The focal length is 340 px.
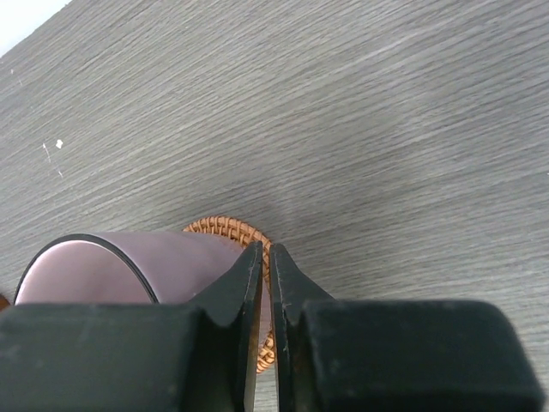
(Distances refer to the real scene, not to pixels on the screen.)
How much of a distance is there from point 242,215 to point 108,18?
0.186 m

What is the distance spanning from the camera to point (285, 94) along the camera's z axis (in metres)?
0.190

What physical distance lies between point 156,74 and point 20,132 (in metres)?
0.157

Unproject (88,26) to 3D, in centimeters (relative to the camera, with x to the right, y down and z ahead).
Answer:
(-14.0, -14.2, 25.8)

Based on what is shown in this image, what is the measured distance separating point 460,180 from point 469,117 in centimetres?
2.9

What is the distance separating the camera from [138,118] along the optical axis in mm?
236

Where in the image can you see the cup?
[111,264]

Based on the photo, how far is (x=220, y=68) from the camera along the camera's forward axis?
0.682 feet

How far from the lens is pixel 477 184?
15.1 centimetres

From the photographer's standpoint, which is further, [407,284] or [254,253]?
[407,284]

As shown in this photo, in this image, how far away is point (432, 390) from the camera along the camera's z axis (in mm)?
28

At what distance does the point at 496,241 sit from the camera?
148mm

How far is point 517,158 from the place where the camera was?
14.5 cm

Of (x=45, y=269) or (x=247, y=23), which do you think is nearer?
(x=45, y=269)

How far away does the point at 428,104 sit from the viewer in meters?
0.160

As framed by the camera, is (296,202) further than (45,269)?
Yes

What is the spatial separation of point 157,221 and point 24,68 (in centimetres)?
20.1

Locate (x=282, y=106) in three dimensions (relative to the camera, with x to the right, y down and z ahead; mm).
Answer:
(7, -58, 191)
